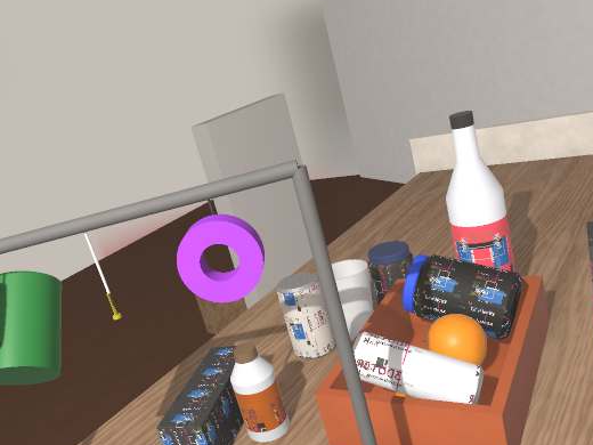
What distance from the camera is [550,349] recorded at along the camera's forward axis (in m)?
0.753

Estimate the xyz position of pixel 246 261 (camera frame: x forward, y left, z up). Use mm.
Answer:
(441, 39, -31)

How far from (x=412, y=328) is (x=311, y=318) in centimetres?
16.0

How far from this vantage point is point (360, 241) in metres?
1.313

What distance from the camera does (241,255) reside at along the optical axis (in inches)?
17.29

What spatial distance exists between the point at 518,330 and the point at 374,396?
0.192 metres

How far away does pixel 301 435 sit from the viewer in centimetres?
69.7

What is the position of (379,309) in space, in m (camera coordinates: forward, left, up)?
(0.806, -0.116, -0.124)

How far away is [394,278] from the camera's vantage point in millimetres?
936

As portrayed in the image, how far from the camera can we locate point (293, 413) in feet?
2.440

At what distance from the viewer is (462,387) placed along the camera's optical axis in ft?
1.919

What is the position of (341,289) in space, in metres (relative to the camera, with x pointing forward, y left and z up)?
(0.851, -0.067, -0.101)

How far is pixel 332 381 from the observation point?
0.661m

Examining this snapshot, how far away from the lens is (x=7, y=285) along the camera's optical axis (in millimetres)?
495
